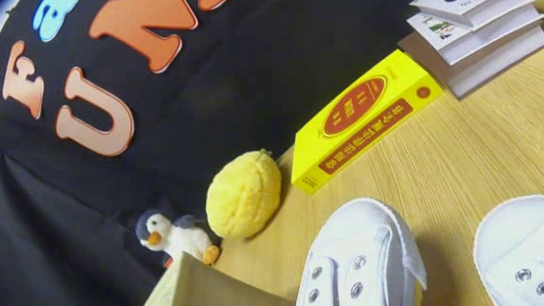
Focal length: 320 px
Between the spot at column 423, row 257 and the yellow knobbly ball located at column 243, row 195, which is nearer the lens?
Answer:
the spot at column 423, row 257
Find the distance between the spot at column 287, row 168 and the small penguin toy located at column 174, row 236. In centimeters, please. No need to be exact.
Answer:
33 centimeters
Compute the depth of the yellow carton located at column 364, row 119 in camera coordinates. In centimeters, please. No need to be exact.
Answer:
45 centimeters
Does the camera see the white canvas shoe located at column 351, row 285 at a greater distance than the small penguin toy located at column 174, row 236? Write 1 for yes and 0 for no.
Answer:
0
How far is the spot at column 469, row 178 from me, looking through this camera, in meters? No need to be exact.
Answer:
0.27 meters
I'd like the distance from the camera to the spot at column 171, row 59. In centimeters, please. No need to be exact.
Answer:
75 centimeters
